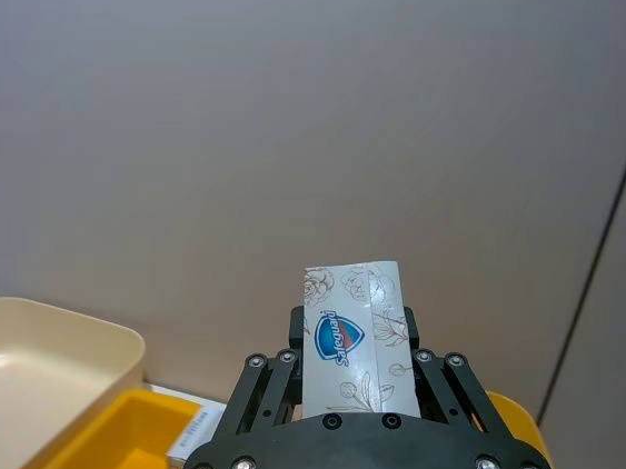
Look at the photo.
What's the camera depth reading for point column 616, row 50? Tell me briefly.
The depth of point column 616, row 50 is 31.3 centimeters.
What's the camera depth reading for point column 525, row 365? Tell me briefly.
The depth of point column 525, row 365 is 41.6 centimeters.
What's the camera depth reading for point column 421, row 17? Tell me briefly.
The depth of point column 421, row 17 is 34.1 centimeters.
